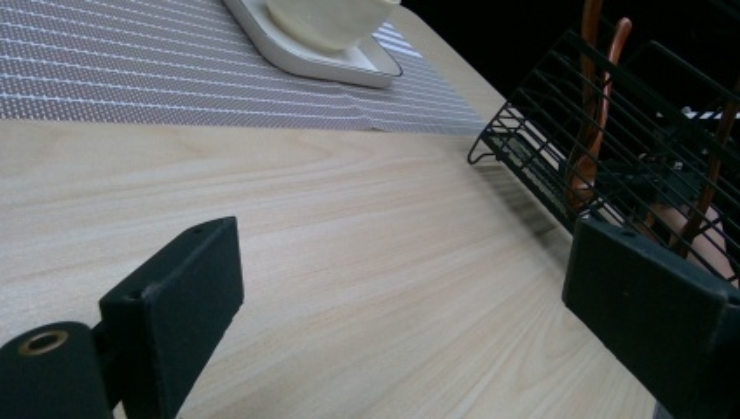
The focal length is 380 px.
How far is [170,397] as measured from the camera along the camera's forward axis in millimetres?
62

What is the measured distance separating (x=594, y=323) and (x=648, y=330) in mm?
15

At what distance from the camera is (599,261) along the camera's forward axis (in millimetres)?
86

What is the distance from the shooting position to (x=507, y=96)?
1435 mm

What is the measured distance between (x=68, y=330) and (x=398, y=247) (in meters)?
0.165

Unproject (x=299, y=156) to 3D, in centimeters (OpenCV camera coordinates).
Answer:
(-4.0, -3.0, 21.8)

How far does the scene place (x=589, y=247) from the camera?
0.293 feet

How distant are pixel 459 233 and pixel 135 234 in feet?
0.617

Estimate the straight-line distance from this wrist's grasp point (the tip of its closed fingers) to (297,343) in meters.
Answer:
0.063

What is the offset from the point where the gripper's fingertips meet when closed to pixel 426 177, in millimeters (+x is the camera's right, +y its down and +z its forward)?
(33, -30, 171)

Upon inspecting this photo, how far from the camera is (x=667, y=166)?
1.212 feet

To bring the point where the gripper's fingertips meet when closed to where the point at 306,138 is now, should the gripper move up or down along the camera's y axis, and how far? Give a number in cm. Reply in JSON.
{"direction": "up", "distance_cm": 5.0}

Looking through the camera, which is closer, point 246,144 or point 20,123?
point 20,123

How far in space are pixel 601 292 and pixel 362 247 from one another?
123 millimetres

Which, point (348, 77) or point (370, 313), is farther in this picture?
point (348, 77)

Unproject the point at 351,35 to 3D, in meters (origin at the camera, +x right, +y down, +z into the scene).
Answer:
(-0.014, -0.142, 0.309)

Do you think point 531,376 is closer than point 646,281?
No

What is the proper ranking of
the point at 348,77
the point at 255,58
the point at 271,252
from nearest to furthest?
the point at 271,252
the point at 255,58
the point at 348,77

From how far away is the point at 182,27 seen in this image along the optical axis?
244 mm

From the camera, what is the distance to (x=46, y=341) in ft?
0.182

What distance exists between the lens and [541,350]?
0.708 feet

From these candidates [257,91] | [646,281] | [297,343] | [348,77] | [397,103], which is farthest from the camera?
[397,103]

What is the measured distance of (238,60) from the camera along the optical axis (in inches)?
10.00

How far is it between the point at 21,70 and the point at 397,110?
0.823 feet

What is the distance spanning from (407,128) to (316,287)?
0.659ft

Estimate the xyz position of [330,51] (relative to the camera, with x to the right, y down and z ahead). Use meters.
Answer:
(-0.032, -0.136, 0.326)

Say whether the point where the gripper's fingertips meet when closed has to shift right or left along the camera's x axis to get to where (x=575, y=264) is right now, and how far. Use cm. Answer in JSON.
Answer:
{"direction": "right", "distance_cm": 4.1}
